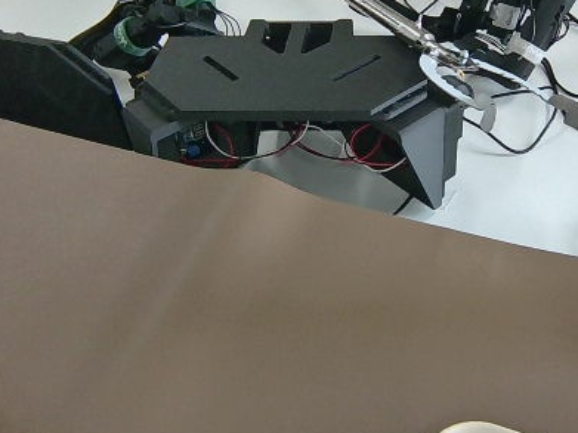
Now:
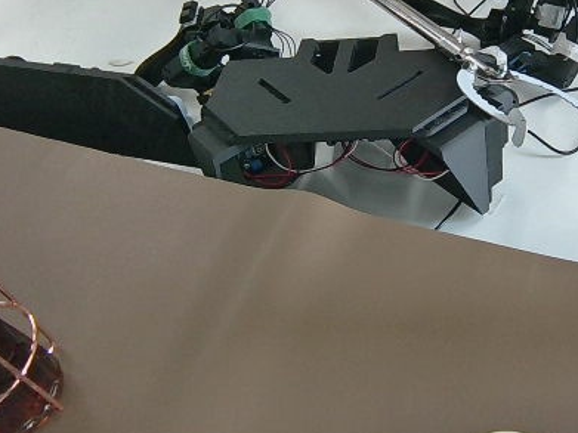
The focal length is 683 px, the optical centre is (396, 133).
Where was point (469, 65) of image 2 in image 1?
[430, 51]
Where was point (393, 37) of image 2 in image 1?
[348, 22]
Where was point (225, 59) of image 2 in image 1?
[164, 39]
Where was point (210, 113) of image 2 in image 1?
[149, 87]
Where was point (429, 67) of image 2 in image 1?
[386, 53]
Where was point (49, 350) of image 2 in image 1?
out of view
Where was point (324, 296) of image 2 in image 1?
[272, 280]
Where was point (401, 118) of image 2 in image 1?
[358, 100]
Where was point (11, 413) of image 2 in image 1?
out of view
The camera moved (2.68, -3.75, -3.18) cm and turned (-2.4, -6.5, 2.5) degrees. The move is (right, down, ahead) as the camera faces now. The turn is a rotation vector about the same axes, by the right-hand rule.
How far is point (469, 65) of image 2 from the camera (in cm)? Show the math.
In image 1: (430, 51)
Lens distortion: small
Without the rotation = (430, 51) rotated by (2.4, 6.5, -2.5) degrees = (505, 17)
Parallax in y = 17 - 65 = -48 px
Pixels from centre = 17 - 133 = -116 px
Depth = (focal length * move down - pixels from centre * move ahead) / parallax = (683 * (-3.75) - (-116) * (-3.18)) / (-48) = (-2561.25 - 368.88) / (-48) = -2930.13 / (-48) = 61.0 cm
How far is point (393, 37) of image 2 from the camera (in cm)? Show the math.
In image 1: (348, 22)
Lens distortion: small
Without the rotation = (348, 22) rotated by (2.4, 6.5, -2.5) degrees = (420, -7)
Parallax in y = -7 - 37 = -44 px
Pixels from centre = -7 - 133 = -140 px
Depth = (focal length * move down - pixels from centre * move ahead) / parallax = (683 * (-3.75) - (-140) * (-3.18)) / (-44) = (-2561.25 - 445.2) / (-44) = -3006.45 / (-44) = 68.3 cm
